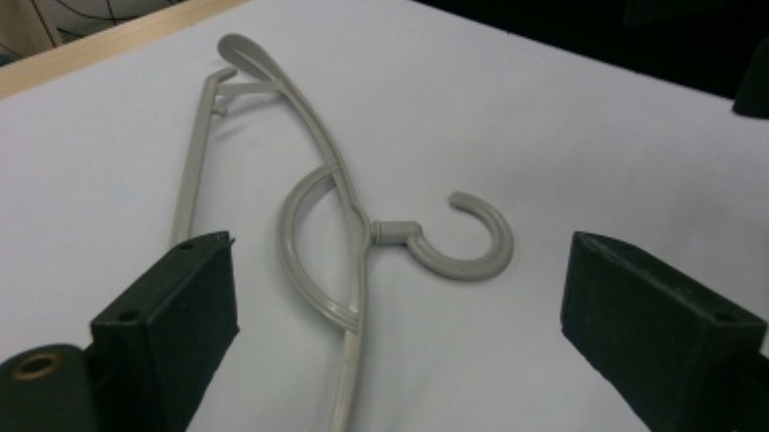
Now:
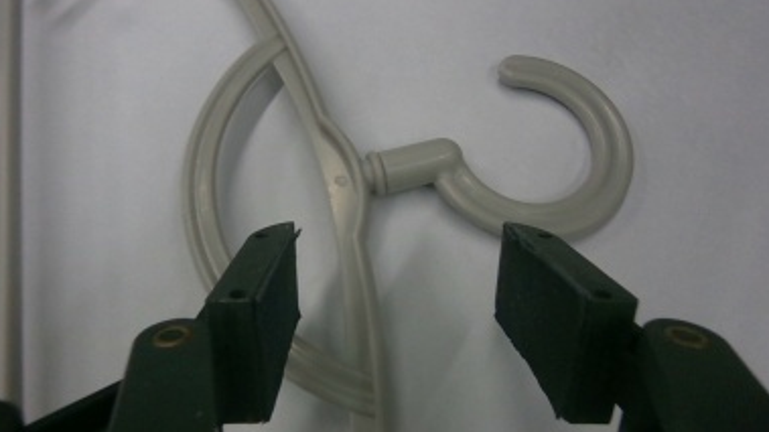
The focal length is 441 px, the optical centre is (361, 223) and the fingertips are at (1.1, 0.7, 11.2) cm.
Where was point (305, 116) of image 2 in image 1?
[344, 200]
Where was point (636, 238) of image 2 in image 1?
[510, 286]
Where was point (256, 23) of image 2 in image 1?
[326, 155]
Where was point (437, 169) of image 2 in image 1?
[408, 234]
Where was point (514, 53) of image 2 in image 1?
[459, 190]
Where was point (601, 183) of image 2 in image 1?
[494, 255]
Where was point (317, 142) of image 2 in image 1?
[348, 213]
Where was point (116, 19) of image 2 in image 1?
[249, 142]
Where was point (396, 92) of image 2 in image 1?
[394, 199]
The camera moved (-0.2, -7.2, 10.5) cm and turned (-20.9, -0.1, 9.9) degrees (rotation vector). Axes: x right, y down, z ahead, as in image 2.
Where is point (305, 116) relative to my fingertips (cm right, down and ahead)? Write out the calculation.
Match in image 1: (344, 200)
Lens distortion: small
Without the rotation = (344, 200) rotated by (20.9, 0.1, -9.9) degrees = (324, 32)
Disparity in y = 32 - 116 = -84 px
Pixels from centre = 32 - 223 = -191 px
Depth = (focal length * move down - pixels from centre * move ahead) / disparity = (441 * (-7.2) - (-191) * 10.5) / (-84) = (-3175.2 - (-2005.5)) / (-84) = -1169.7 / (-84) = 13.9 cm
Right of the camera = (x - centre x) * depth / focal length = (305 - 361) * 13.9 / 441 = -1.8 cm
Down from the camera = (y - centre y) * depth / focal length = (116 - 223) * 13.9 / 441 = -3.4 cm
Offset = (right, down, depth) - fingertips = (-1.8, -3.4, 13.9) - (1.1, 0.7, 11.2) = (-2.9, -4.1, 2.7) cm
Between the fingers? no
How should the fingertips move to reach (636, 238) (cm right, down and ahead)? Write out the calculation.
Match in image 1: (510, 286)
Lens distortion: small
Without the rotation = (510, 286) rotated by (20.9, 0.1, -9.9) degrees = (509, 96)
Disparity in y = 96 - 238 = -142 px
Pixels from centre = 96 - 223 = -127 px
Depth = (focal length * move down - pixels from centre * move ahead) / disparity = (441 * (-7.2) - (-127) * 10.5) / (-142) = (-3175.2 - (-1333.5)) / (-142) = -1841.7 / (-142) = 13.0 cm
Right of the camera = (x - centre x) * depth / focal length = (636 - 361) * 13.0 / 441 = 8.1 cm
Down from the camera = (y - centre y) * depth / focal length = (238 - 223) * 13.0 / 441 = 0.4 cm
Offset = (right, down, depth) - fingertips = (8.1, 0.4, 13.0) - (1.1, 0.7, 11.2) = (7.0, -0.3, 1.8) cm
Between the fingers? no
